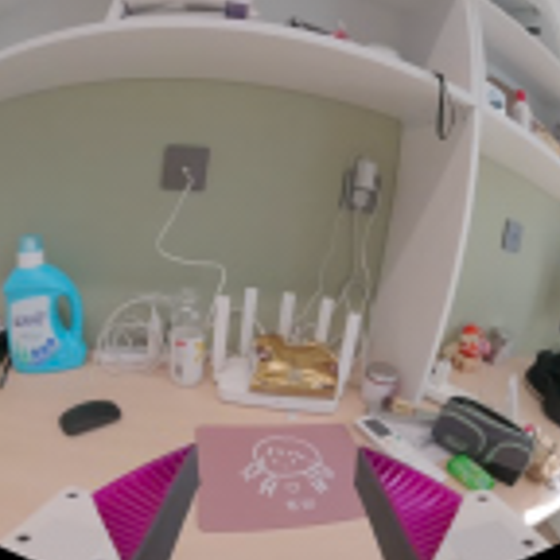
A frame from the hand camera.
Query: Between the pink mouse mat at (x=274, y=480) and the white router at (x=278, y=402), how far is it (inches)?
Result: Roughly 6.9 inches.
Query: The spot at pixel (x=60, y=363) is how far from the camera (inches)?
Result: Roughly 22.6 inches.
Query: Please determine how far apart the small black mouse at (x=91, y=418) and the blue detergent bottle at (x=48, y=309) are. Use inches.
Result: Roughly 9.5 inches.
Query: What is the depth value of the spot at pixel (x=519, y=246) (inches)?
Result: Roughly 35.0 inches.
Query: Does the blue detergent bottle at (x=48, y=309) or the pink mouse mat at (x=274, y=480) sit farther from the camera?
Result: The blue detergent bottle.
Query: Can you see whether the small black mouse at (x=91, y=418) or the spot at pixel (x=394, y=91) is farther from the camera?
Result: The spot at pixel (x=394, y=91).
